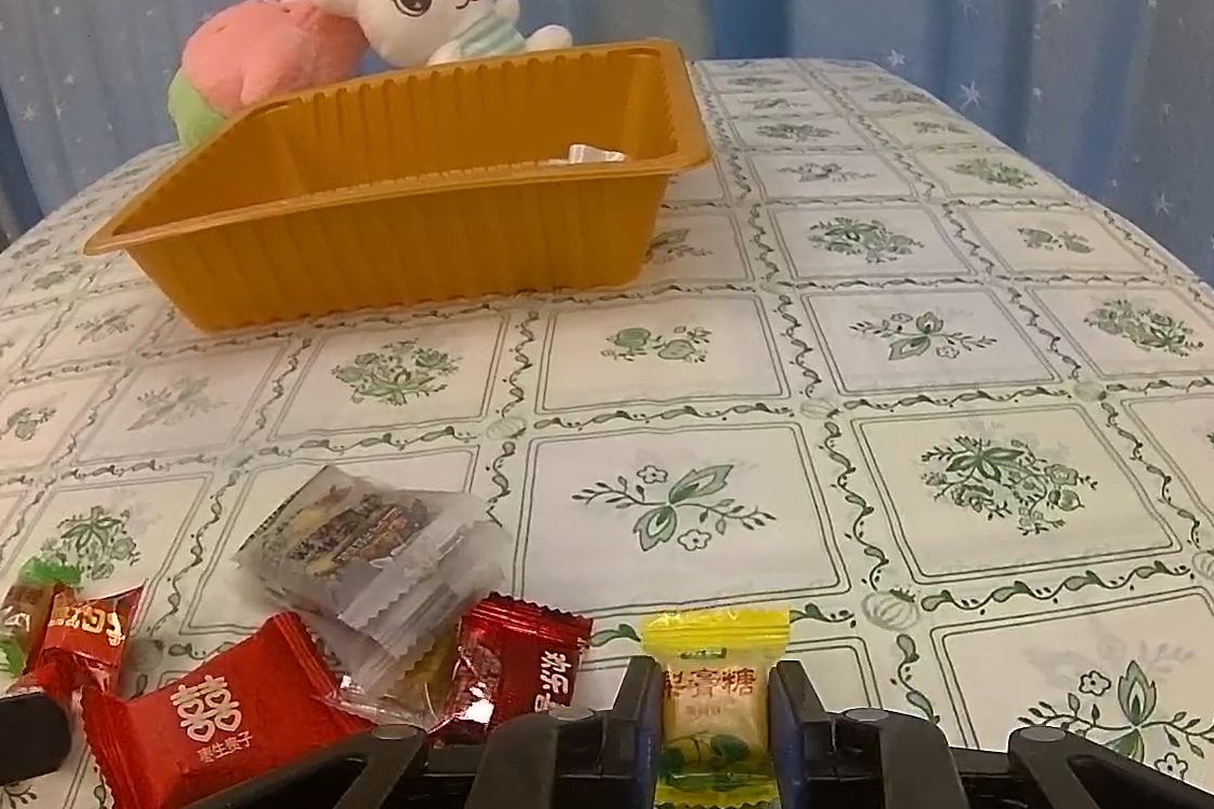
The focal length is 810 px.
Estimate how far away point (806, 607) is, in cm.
19.5
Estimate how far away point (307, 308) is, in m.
0.315
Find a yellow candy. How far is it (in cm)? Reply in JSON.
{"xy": [711, 701], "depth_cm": 13.5}
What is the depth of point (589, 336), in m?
0.296
